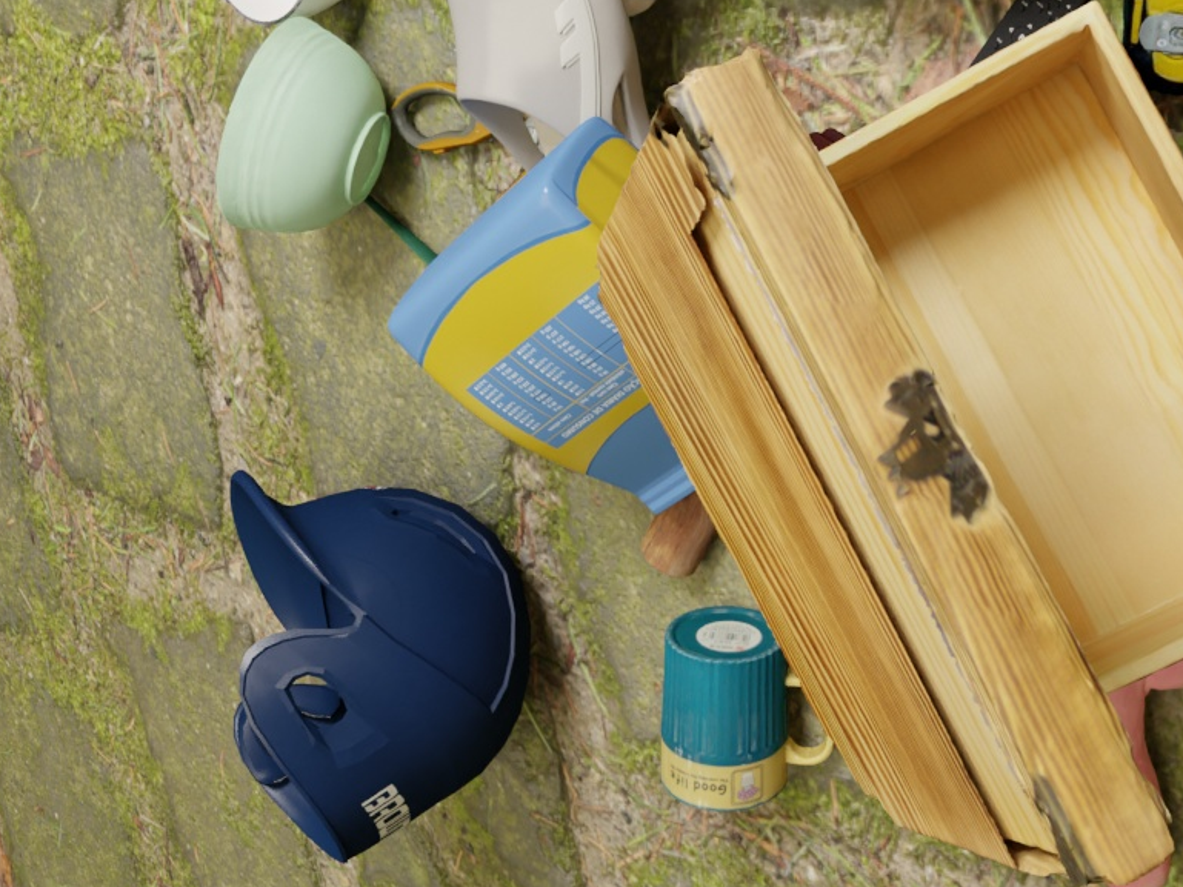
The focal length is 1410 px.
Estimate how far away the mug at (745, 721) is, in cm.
90.8
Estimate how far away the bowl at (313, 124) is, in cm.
96.6
